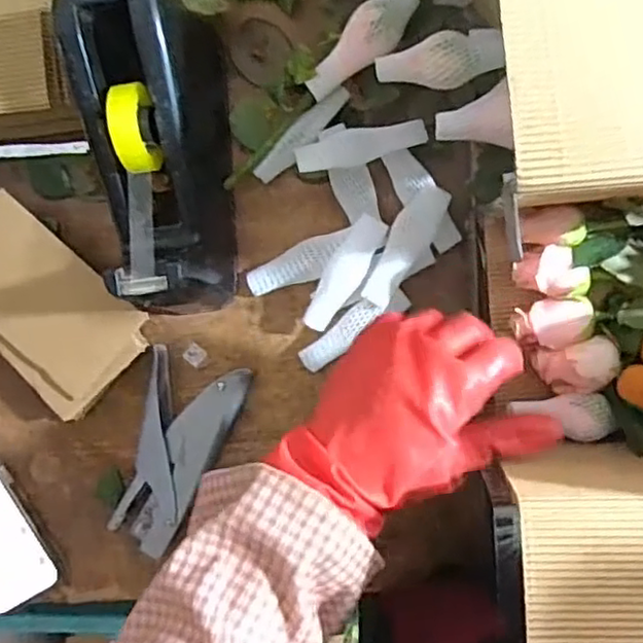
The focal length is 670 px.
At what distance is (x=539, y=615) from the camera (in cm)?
28.8

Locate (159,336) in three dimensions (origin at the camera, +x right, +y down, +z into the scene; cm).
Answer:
(-12.2, 1.2, 51.5)

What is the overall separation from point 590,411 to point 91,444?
36.7 cm

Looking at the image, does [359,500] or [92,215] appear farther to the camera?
[92,215]

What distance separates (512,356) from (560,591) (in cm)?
11.9

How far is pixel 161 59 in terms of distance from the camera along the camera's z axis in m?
0.405

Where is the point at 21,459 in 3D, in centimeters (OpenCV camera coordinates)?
(-23.3, 10.7, 53.3)

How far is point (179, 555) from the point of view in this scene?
1.096ft

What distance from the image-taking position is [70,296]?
48.0 centimetres

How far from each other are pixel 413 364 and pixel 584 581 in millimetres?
126

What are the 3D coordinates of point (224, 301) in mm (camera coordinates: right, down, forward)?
(-71, -14, 499)

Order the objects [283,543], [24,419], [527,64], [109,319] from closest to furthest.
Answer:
[527,64] → [283,543] → [109,319] → [24,419]

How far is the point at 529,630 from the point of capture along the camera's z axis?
0.288 m

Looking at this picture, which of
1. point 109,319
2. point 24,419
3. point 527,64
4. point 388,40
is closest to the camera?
point 527,64

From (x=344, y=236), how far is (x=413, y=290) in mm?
68

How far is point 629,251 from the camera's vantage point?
384 mm

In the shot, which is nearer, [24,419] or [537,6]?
[537,6]

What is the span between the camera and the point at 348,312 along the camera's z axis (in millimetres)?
463

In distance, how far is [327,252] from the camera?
0.462m

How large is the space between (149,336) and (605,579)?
1.159ft

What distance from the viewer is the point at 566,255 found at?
38.3 centimetres

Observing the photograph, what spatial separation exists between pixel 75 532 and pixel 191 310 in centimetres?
20.2

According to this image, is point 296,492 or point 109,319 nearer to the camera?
point 296,492
